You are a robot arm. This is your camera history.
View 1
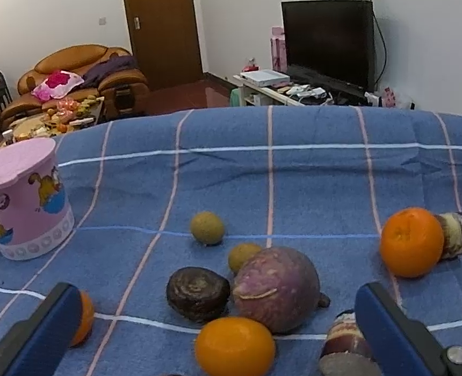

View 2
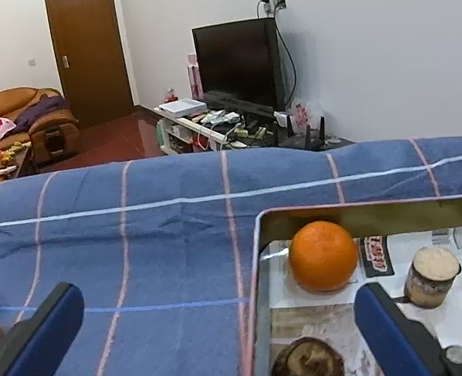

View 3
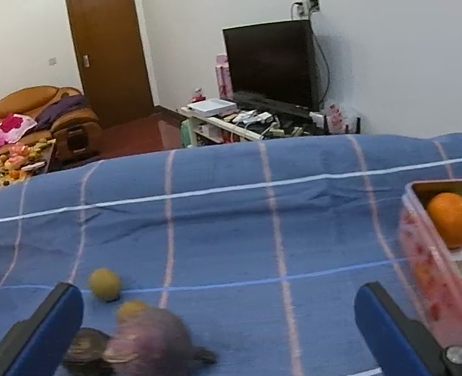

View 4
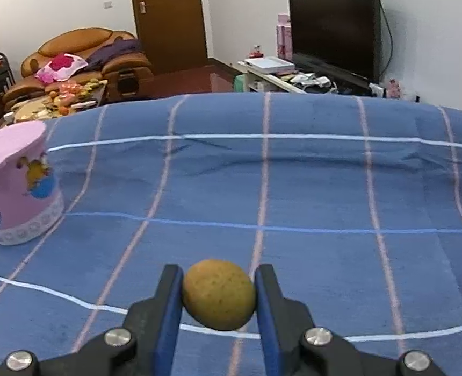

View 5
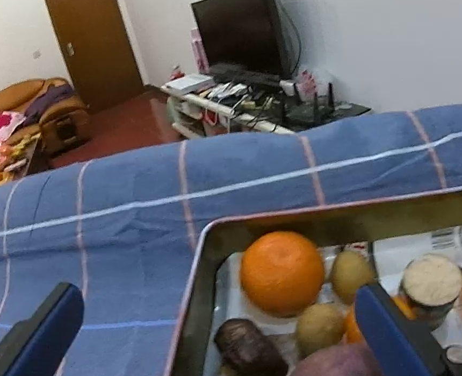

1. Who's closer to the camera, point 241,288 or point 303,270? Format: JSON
{"answer": "point 303,270"}
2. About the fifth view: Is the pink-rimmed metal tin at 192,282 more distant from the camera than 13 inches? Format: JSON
{"answer": false}
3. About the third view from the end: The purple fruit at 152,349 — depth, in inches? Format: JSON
{"answer_in": 6}
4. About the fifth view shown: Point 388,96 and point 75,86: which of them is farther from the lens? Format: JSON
{"answer": "point 75,86"}
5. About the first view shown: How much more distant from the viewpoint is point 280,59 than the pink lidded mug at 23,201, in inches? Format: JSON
{"answer_in": 77}
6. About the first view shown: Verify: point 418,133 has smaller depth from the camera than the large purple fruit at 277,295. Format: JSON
{"answer": false}
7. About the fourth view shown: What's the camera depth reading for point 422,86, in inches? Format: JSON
{"answer_in": 50}
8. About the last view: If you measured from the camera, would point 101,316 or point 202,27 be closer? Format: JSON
{"answer": "point 101,316"}
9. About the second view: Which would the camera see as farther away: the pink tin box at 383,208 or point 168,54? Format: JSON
{"answer": "point 168,54"}
